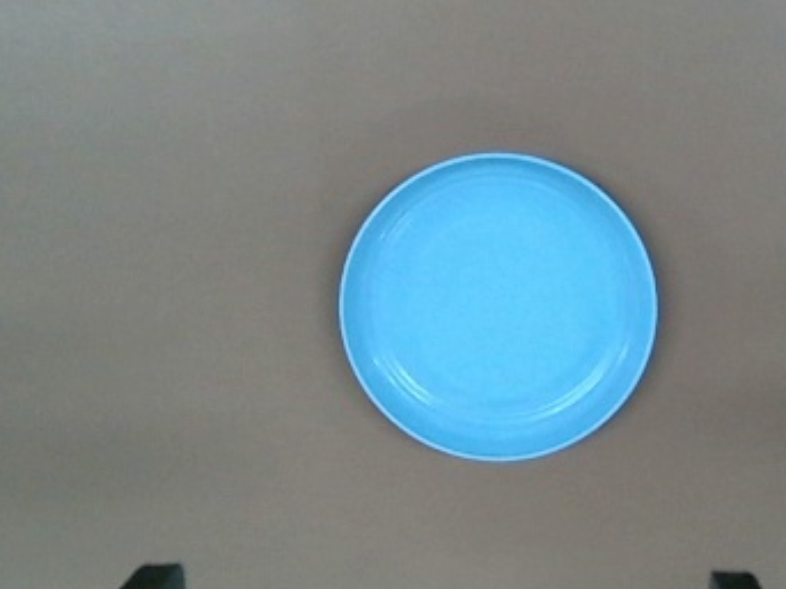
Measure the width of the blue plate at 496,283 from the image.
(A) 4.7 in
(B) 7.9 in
(B) 7.9 in
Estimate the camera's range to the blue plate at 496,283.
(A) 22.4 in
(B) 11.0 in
(A) 22.4 in
